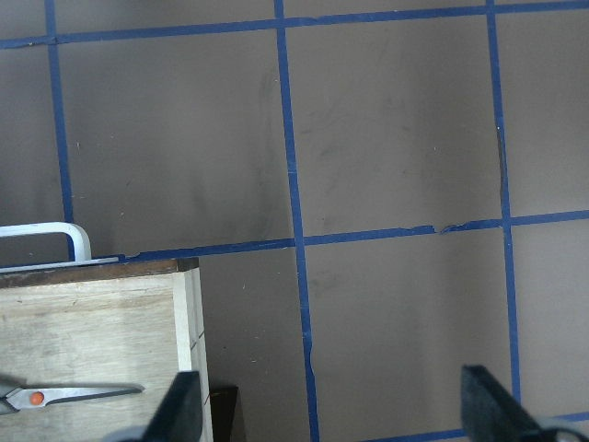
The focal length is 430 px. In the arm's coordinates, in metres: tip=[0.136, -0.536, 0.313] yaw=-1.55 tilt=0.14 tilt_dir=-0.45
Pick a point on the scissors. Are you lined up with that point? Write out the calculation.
Scissors: at (17, 398)
Spot straight below the gripper: (291, 281)
Error right in the image ≈ -0.227 m
Error up in the image ≈ -0.073 m
Image right, in the arm's axes = (cos(yaw), sin(yaw)) = (cos(-1.55), sin(-1.55)) = (0.021, -1.000)
Image up, in the arm's axes = (-sin(yaw), cos(yaw)) = (1.000, 0.021)
Move = error right · image right + error up · image up = -0.227 · (0.021, -1.000) + (-0.073) · (1.000, 0.021) = (-0.078, 0.225) m
Target = tip + move = (0.136, -0.536) + (-0.078, 0.225) = (0.058, -0.311) m
Distance to move = √((-0.078)² + 0.225²) = 0.238 m
Lined up (within 0.02 m)? 0.238 ≥ 0.02, so no
